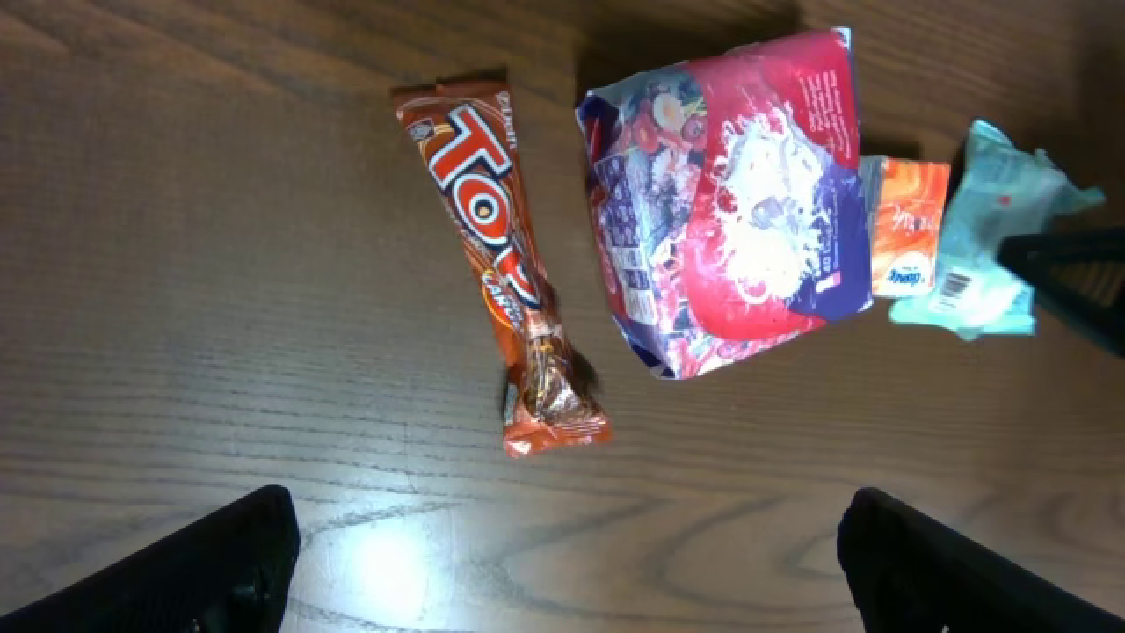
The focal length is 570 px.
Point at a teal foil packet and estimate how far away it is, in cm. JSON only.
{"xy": [1016, 192], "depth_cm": 33.4}
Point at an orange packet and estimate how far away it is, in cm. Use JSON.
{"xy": [454, 115], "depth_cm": 23.4}
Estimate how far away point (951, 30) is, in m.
0.33
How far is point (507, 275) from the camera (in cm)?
24.3
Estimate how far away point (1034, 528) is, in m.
0.44
